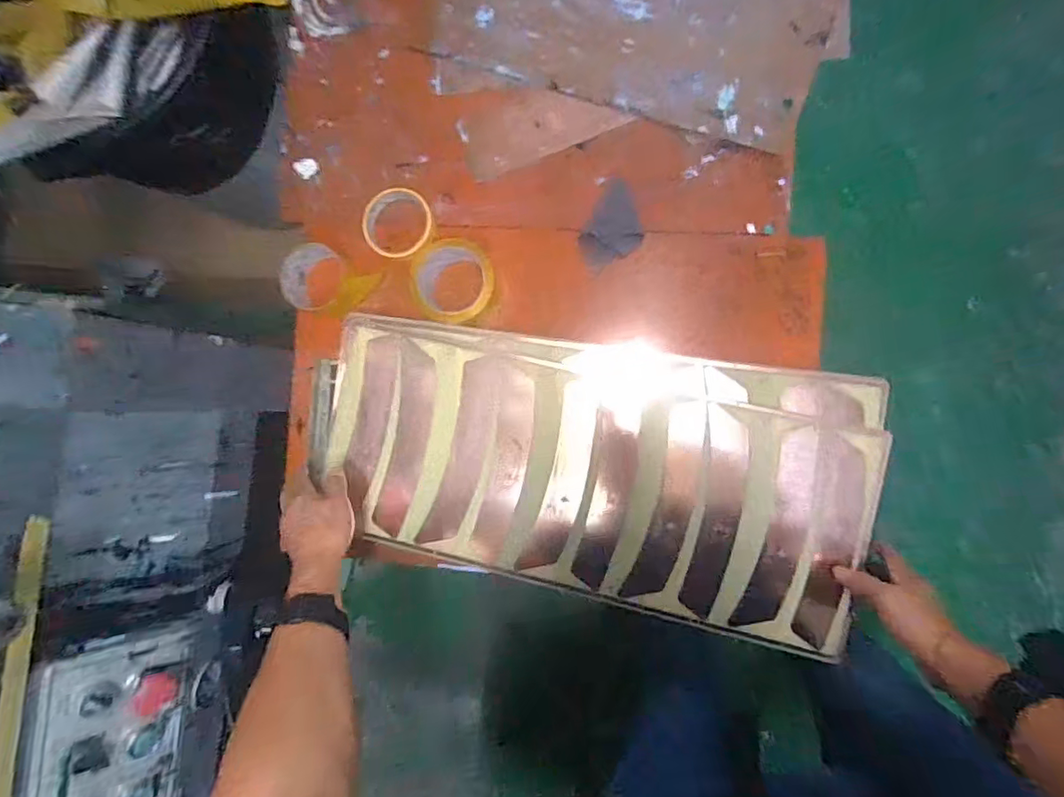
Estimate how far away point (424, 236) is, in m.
0.673
